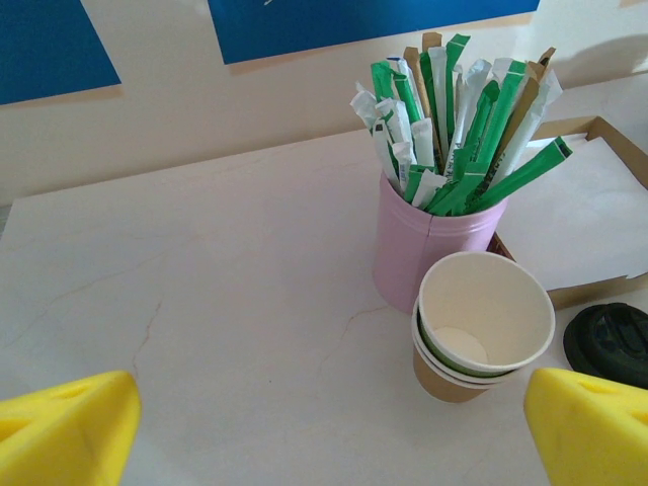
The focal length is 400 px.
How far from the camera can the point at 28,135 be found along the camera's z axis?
1.622 feet

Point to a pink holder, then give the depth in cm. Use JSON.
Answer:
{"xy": [425, 248], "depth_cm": 31.7}

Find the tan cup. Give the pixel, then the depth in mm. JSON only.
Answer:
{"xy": [446, 384], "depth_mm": 294}

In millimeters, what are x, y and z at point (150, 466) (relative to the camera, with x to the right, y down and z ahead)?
(-149, 192, 337)

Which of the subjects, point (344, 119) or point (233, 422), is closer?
point (233, 422)

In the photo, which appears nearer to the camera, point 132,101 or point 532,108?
point 532,108

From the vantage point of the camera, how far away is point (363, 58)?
0.521 metres

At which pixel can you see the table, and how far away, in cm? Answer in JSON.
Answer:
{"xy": [203, 263], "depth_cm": 46.2}

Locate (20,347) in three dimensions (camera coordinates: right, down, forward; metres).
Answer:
(-0.318, 0.110, 0.412)

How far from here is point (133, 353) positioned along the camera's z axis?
0.401 m

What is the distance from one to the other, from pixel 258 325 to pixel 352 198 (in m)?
0.202

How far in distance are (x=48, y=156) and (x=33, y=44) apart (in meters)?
0.151

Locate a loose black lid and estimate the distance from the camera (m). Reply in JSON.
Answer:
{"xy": [611, 342], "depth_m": 0.347}

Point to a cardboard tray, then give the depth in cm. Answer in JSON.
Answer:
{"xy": [592, 218], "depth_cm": 43.7}

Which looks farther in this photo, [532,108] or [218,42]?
[218,42]

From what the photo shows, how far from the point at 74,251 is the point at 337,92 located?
1.307ft

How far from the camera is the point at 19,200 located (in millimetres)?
544

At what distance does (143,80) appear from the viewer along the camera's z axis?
47.7cm

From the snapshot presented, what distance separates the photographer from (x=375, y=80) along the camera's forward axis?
0.295m

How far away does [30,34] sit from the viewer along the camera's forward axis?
0.413 m

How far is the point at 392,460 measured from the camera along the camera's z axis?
1.083ft

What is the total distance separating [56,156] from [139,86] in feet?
0.516
